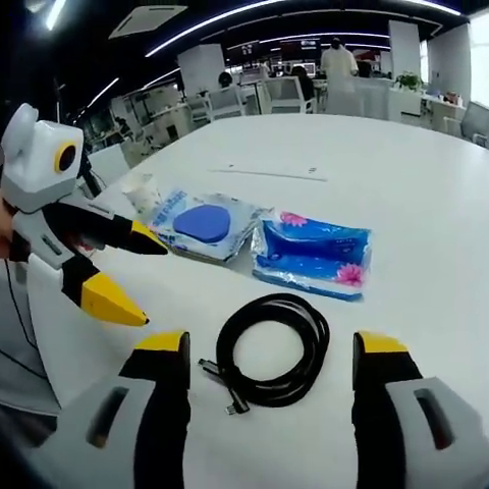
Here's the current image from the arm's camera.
With the photo rotated by two full turns, is the tissue pack to the right or left of the cup? right
To grab the tissue pack from the side while staying clear of the cup, approach from its right or left side, camera's view? right
